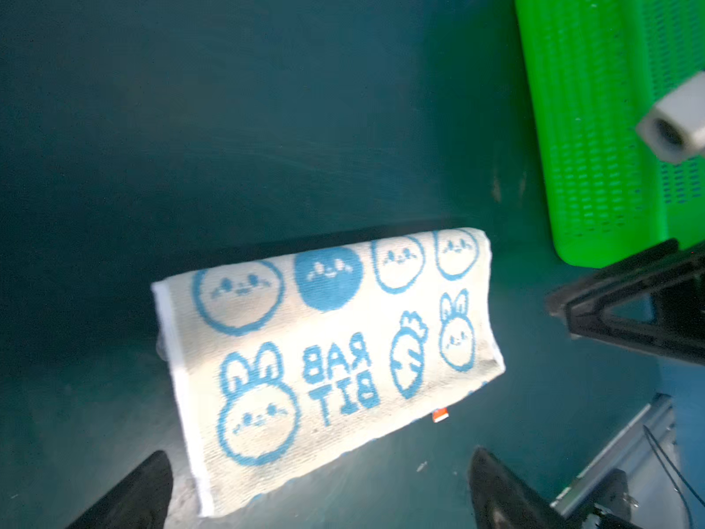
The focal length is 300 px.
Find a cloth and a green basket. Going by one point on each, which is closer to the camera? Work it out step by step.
Cloth: pixel (320, 346), depth ≈ 18.4 cm
Green basket: pixel (611, 54), depth ≈ 25.1 cm
Compare the depths: 18.4 < 25.1
Answer: cloth
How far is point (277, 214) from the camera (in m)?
0.194
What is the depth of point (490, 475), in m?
0.080
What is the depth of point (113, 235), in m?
0.154
